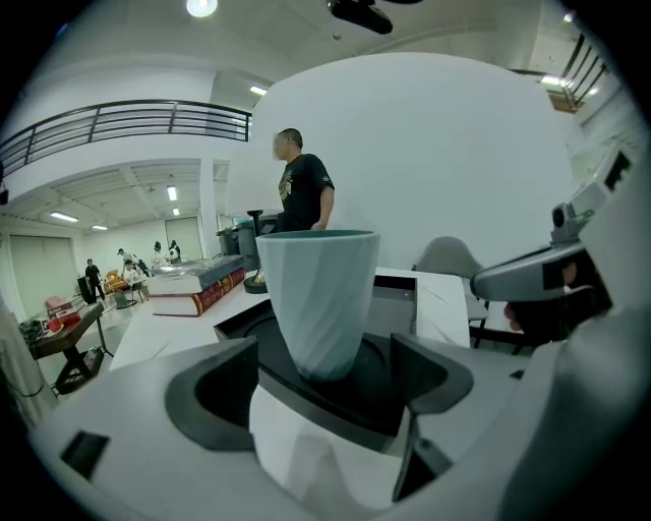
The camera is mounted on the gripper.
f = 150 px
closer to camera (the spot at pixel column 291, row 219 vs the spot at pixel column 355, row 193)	the spot at pixel column 291, row 219
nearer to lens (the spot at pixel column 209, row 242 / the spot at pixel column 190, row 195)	the spot at pixel column 209, row 242
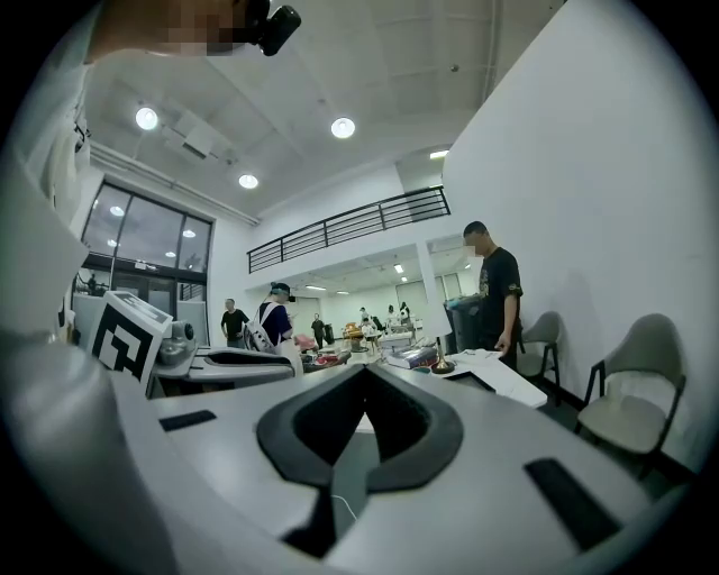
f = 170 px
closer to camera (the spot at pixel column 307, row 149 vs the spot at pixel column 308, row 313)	the spot at pixel column 307, row 149
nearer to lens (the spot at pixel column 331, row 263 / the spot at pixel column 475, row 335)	the spot at pixel column 475, row 335
